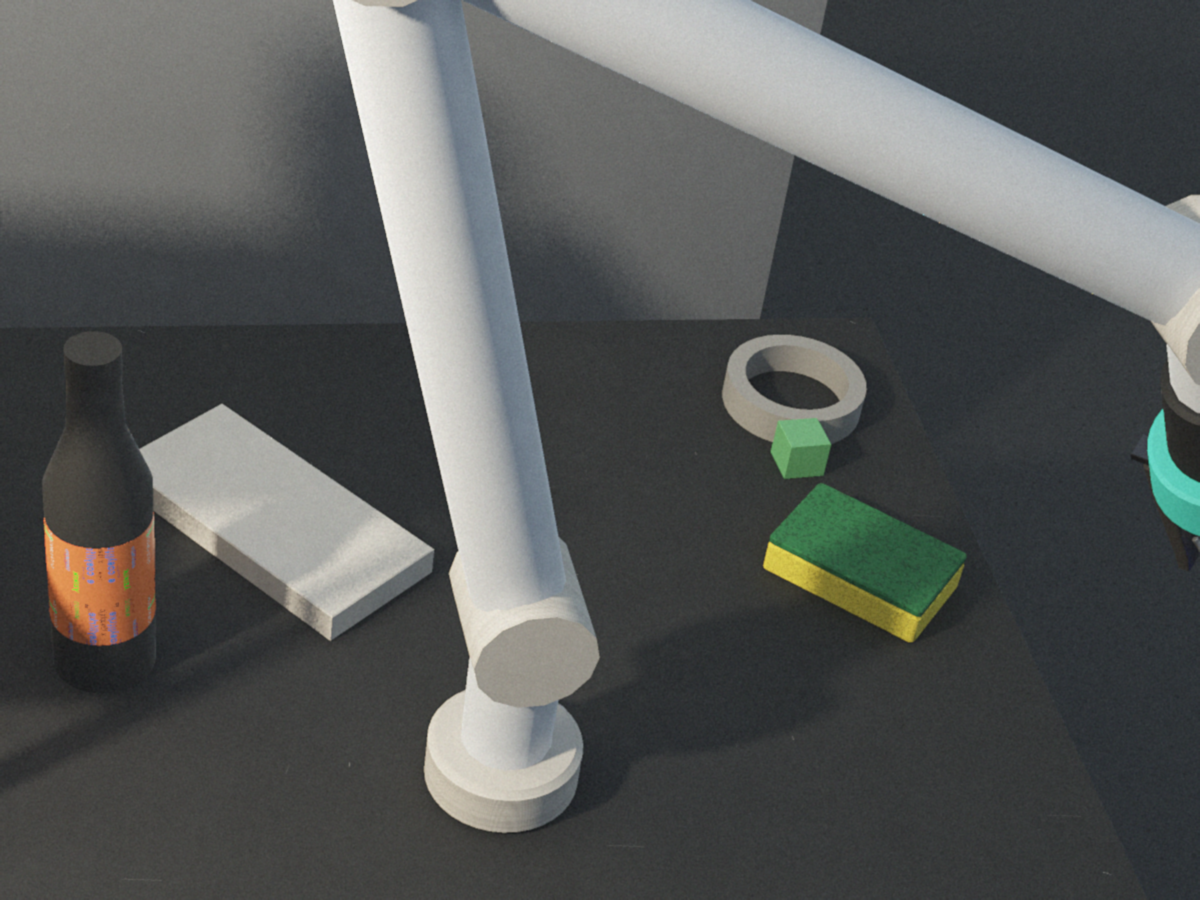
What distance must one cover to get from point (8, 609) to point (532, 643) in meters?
0.368

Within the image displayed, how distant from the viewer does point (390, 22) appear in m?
0.848

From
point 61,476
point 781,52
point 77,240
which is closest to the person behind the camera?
point 781,52

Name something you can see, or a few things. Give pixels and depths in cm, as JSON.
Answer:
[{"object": "sponge", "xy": [865, 561], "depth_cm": 135.0}, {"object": "block", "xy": [800, 448], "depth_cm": 143.5}]

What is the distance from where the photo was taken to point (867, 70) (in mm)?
911

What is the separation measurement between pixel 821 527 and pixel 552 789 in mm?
302

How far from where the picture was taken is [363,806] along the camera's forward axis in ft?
3.867

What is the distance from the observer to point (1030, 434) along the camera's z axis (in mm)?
2536

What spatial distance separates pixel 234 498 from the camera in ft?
4.375

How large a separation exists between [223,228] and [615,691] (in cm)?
68.2

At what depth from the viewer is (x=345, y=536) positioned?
1.319 meters

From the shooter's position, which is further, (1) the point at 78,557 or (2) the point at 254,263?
(2) the point at 254,263

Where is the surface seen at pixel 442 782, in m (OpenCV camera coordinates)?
(-0.088, 0.187, 1.169)

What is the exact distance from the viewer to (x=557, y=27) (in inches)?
33.83

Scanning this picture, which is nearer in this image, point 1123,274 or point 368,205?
point 1123,274

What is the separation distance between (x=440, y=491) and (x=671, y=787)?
0.942ft

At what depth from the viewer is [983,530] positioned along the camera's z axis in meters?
2.385

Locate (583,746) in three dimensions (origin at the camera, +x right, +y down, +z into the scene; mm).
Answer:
(-10, 176, 1235)
